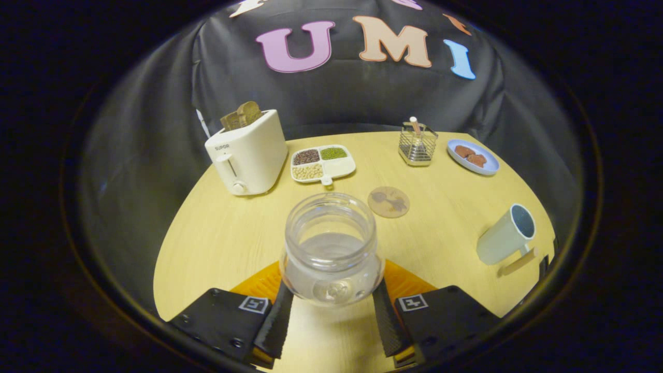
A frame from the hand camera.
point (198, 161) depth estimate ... 0.54 meters
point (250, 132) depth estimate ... 0.25 meters
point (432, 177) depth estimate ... 0.36 meters
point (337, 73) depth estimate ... 0.46 meters
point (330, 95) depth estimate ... 0.53 meters
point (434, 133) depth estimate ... 0.33 meters
